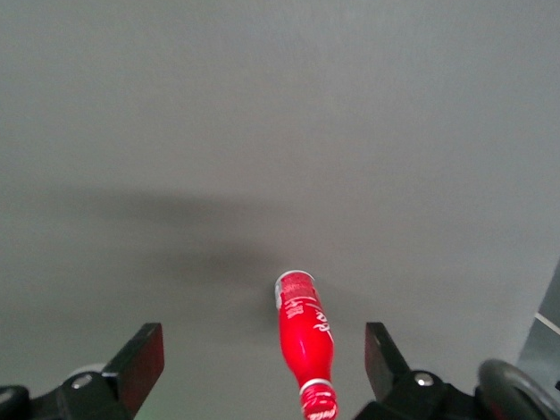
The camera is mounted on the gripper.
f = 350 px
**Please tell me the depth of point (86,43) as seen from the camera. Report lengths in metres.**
0.333

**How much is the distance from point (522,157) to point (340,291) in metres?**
0.277

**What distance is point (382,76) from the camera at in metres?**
0.367

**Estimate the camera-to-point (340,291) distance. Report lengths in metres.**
0.448

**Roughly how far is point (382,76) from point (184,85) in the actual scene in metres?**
0.209

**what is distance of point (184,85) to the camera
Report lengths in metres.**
0.353

